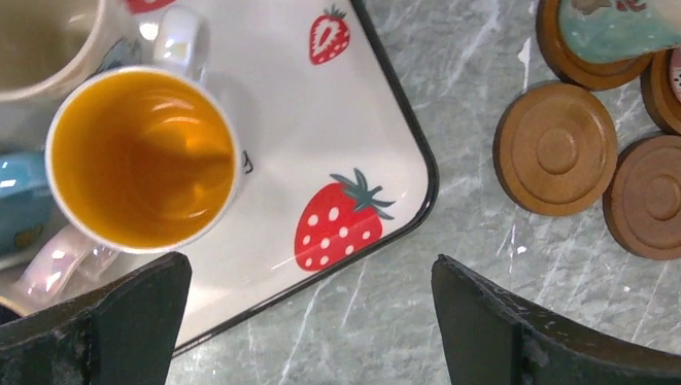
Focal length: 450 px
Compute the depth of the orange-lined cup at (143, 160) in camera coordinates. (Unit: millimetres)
Approx. 306 millimetres.

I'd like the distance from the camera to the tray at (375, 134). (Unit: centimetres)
Approx. 34.7 centimetres.

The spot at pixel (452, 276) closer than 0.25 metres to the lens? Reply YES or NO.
YES.

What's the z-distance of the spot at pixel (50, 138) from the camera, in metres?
Approx. 0.195 metres.

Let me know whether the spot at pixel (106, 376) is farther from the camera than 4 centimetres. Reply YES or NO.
YES.

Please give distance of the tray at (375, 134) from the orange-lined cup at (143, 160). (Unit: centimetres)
Approx. 17.0 centimetres.

